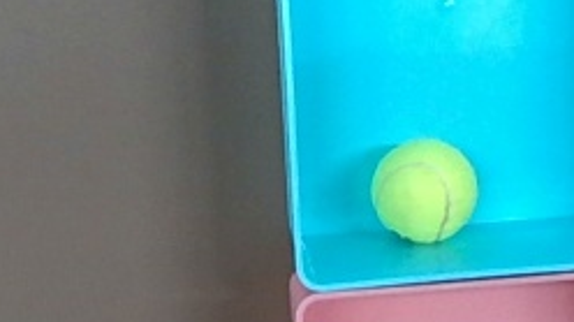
Prompt: If this image were displayed mirrored, would the fuzzy yellow-green tennis ball show up on the right or left half?
Response: left

Prompt: Nudging the fuzzy yellow-green tennis ball so it sits nearer the image's vertical centre line means moving it which way, left or right?
Response: left

